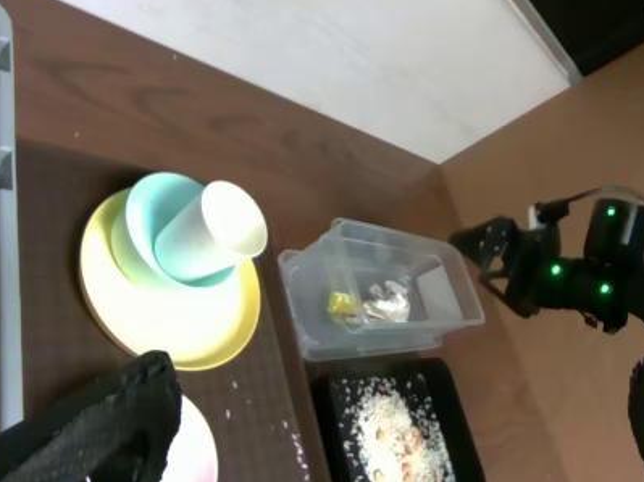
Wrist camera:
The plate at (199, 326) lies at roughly 49 cm from the camera.
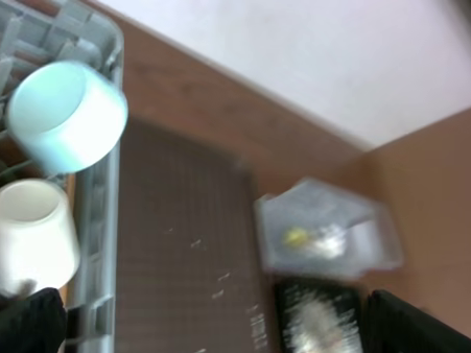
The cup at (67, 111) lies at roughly 31 cm from the camera.
